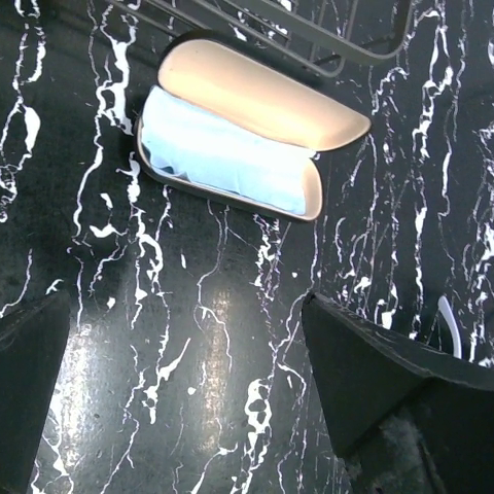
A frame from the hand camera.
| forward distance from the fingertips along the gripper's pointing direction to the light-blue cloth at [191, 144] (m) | 0.151 |
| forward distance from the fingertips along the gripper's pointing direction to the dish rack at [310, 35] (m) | 0.144 |
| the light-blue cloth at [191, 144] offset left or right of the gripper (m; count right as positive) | +0.002 |
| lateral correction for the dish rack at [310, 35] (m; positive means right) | +0.065 |
